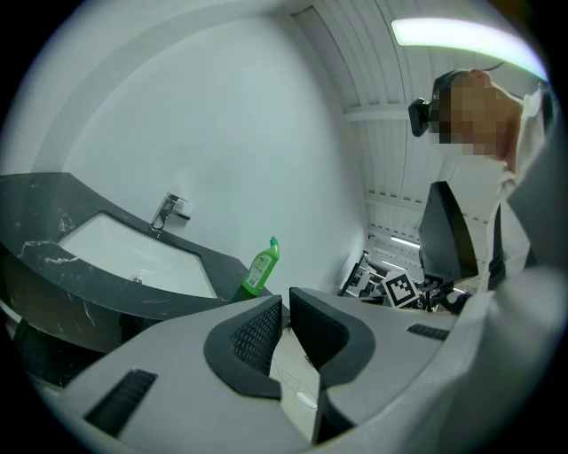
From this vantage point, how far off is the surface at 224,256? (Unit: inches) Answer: 27.7 inches.
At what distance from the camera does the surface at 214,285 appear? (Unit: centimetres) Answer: 37.8 centimetres.
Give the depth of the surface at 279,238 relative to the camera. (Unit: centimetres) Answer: 103.8 centimetres.
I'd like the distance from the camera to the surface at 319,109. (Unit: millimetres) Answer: 931 millimetres.
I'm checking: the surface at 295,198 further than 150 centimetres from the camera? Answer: No.
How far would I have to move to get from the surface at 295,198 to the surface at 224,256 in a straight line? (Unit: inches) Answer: 26.5 inches.
